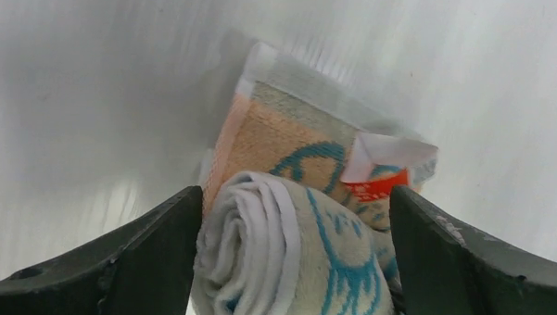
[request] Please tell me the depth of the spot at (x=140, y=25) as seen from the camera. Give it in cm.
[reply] about 13.7 cm
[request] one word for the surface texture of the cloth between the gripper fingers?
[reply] Fuzzy
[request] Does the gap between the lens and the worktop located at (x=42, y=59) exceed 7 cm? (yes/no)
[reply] yes
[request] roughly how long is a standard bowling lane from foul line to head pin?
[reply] It's about 18.3 metres, or 60 feet.
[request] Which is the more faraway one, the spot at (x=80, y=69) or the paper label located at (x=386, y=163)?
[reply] the paper label located at (x=386, y=163)
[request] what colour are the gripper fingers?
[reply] The gripper fingers are black.
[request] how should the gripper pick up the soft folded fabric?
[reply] Close gently on a thick bunched part of the fabric and lift slowly so it doesn't unfold.
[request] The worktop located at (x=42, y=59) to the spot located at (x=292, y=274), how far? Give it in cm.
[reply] about 10.2 cm
